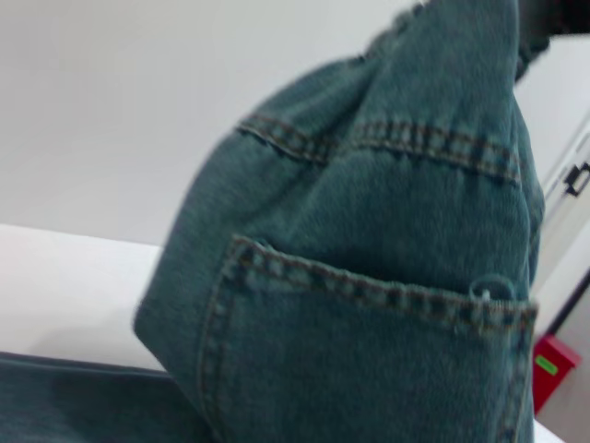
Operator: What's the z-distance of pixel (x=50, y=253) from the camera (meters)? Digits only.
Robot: 0.373
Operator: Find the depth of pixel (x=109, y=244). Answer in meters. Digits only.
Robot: 0.433
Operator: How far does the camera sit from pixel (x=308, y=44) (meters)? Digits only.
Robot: 0.464
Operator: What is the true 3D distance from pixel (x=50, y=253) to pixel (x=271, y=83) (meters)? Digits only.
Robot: 0.215
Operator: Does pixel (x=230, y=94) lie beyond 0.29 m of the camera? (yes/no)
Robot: yes
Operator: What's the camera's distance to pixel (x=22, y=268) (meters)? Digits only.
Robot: 0.337
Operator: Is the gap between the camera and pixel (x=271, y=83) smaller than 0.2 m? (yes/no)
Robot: no
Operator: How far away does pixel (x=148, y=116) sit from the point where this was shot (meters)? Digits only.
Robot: 0.402
